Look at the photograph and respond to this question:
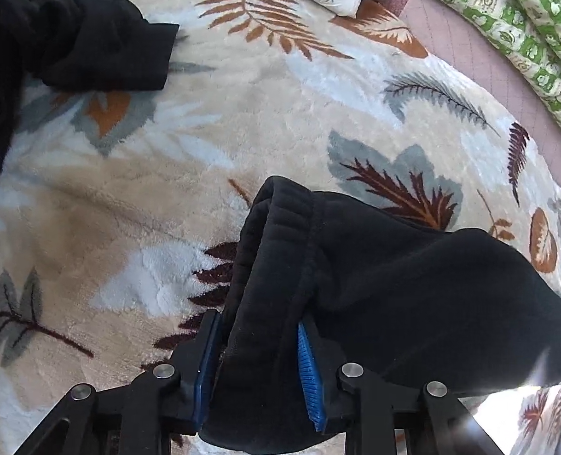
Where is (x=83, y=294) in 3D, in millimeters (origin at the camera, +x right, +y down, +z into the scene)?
(-101, 33, 117)

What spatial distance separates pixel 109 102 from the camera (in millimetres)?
149

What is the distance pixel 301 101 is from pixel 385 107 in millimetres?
91

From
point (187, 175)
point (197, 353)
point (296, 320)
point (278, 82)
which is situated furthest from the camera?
point (278, 82)

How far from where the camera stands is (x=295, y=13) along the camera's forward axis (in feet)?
0.805

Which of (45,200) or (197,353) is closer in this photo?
(197,353)

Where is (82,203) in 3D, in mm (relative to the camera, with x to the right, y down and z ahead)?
(-106, -15, 125)

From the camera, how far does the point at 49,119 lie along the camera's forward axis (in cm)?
13.4

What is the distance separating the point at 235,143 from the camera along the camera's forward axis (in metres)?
0.173

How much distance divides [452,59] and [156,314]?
527 millimetres

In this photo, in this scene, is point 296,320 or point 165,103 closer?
point 296,320

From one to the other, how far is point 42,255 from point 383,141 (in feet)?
0.843

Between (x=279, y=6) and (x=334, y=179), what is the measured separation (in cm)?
21.7

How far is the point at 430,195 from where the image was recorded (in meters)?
0.223

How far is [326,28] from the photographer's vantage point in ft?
0.835

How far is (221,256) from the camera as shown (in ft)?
0.486

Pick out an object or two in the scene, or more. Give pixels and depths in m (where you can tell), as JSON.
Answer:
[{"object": "plush cream blanket", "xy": [262, 114], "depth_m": 0.187}, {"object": "black pants", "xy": [390, 279]}]

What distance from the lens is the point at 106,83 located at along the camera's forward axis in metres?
0.141
